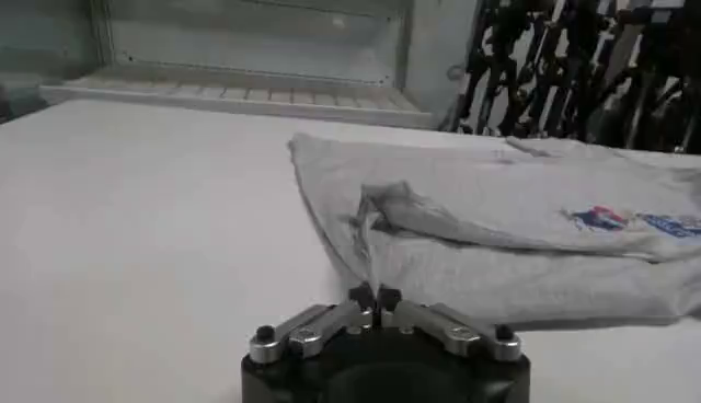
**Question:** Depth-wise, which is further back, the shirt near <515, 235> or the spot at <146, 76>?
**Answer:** the spot at <146, 76>

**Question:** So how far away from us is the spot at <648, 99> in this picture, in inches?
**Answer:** about 47.4 in

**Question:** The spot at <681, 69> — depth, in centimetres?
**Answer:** about 116.1 cm

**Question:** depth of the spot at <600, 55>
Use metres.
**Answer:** about 1.336 m

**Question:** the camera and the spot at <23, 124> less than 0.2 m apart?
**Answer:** no

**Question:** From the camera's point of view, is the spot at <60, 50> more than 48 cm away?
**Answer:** yes

